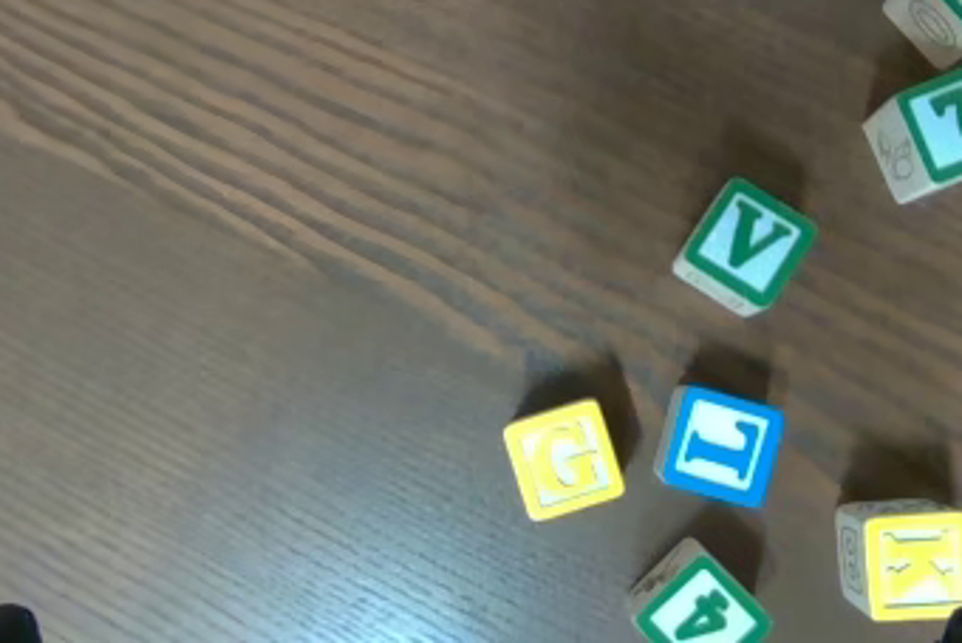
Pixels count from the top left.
Is the yellow block near (558, 440) small enough across to fit a 2.8 in opening? Answer in JSON.
Answer:
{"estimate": true}
To pick up the blue block near (720, 440), how wide is it across? I need it in inches. Answer in JSON.
Answer:
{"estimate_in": 1.3}
camera to the blue block near (720, 440) distance pls
I need it in inches. Answer in JSON.
Answer:
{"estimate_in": 10.7}
Looking at this photo, what's the depth of the yellow block near (558, 440)? I need it in inches. Answer in JSON.
Answer:
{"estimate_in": 10.9}
